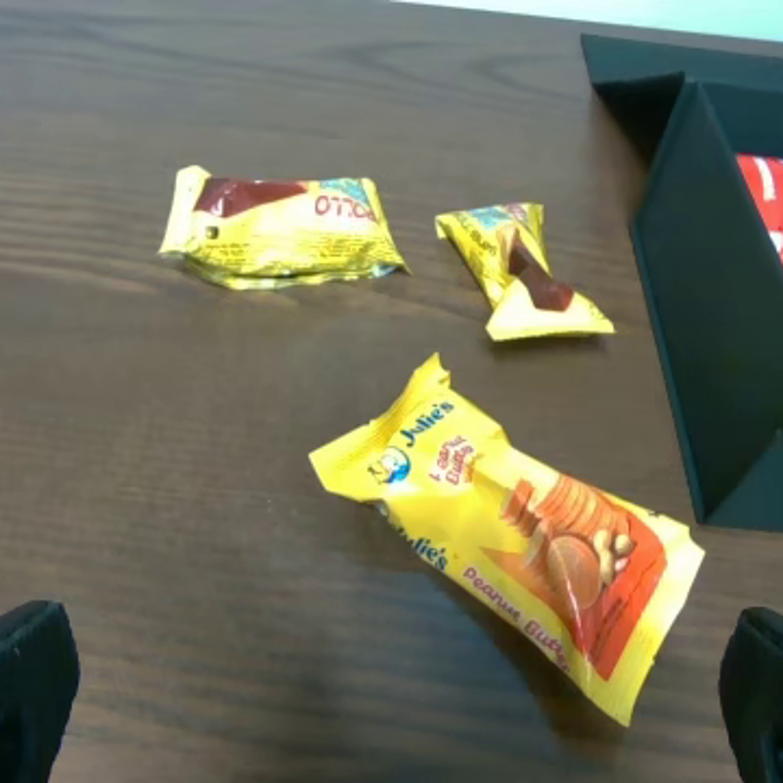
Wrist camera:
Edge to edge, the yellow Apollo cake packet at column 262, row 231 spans 5 cm.
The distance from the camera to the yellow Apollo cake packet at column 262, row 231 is 30 cm.
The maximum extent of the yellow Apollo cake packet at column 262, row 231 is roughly 10 cm.
